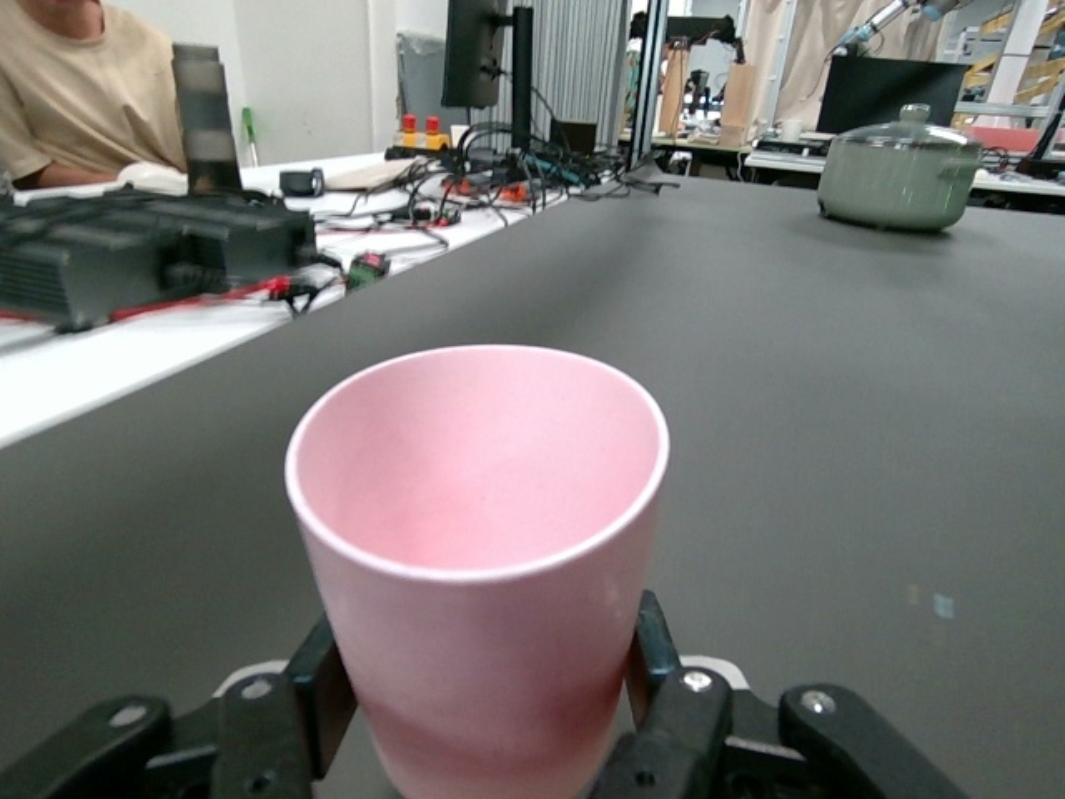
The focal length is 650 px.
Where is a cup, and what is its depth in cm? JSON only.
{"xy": [483, 533], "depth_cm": 16.4}
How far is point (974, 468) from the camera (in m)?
0.36
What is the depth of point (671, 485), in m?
0.32
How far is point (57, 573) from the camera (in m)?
0.24
